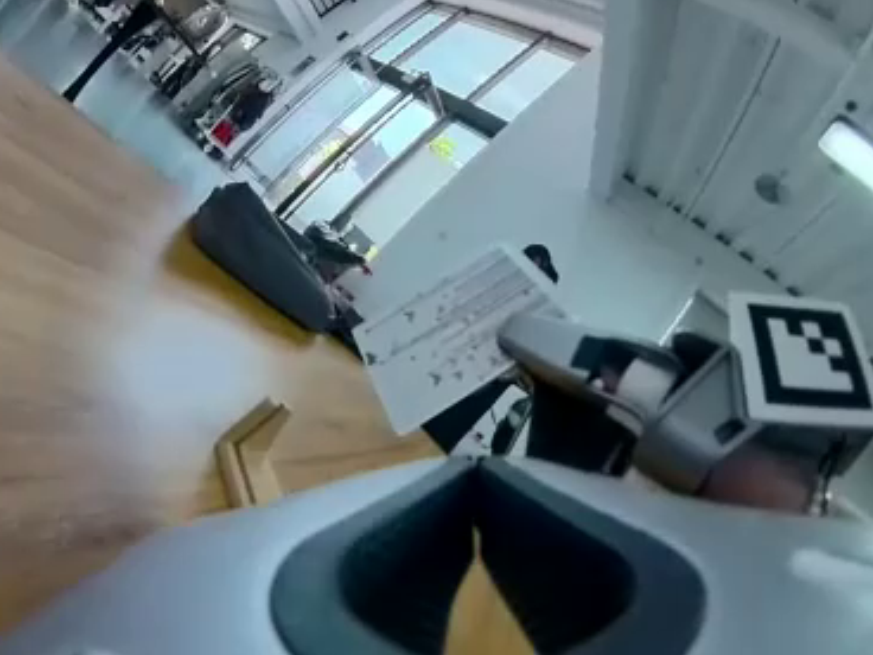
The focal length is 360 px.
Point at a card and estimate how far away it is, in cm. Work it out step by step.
Position in the image: (447, 338)
Endpoints: (373, 386), (549, 280)
Apparent size = √((549 − 373)² + (386 − 280)²) = 205 px
True size ≈ 14.3 cm
Distance = focal length × true size / apparent size = 360 × 14.3 / 205 = 25.1 cm
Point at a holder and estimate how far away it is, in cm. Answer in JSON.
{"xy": [252, 449], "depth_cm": 24.9}
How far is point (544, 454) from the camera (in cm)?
19.5
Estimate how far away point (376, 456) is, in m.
0.443
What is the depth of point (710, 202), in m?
2.384
